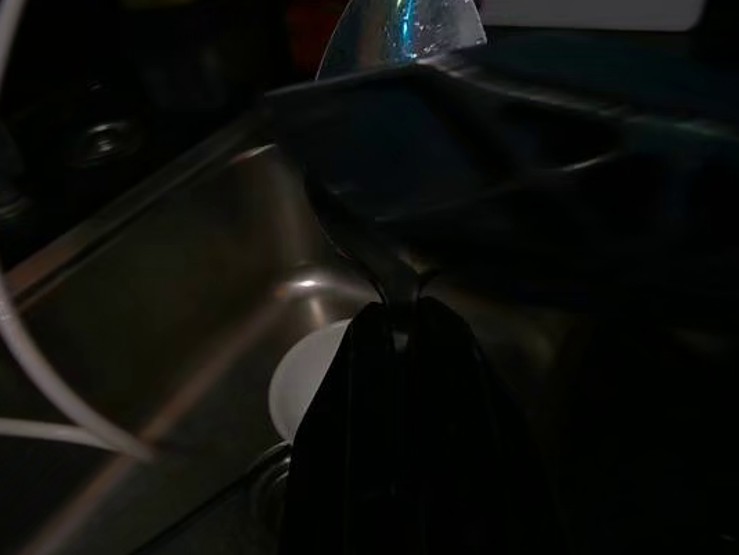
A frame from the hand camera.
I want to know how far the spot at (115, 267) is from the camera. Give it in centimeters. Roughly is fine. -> 45 cm
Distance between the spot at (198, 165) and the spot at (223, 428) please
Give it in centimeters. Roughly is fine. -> 24 cm
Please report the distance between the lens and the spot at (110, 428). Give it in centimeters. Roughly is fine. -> 32 cm
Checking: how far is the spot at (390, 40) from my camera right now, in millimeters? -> 126 mm
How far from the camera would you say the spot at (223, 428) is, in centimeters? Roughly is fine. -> 52 cm
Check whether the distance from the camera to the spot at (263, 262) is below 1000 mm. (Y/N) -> Y
